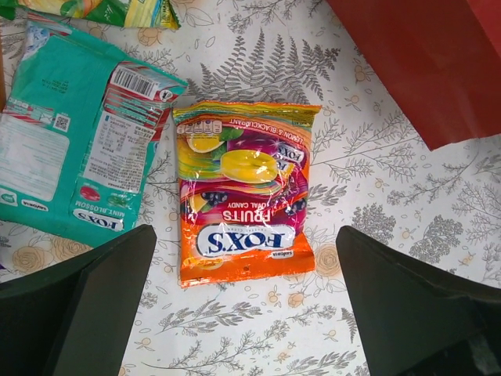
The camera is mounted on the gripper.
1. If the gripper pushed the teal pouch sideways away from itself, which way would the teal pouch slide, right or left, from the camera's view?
left
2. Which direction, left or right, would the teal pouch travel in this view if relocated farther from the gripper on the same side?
left
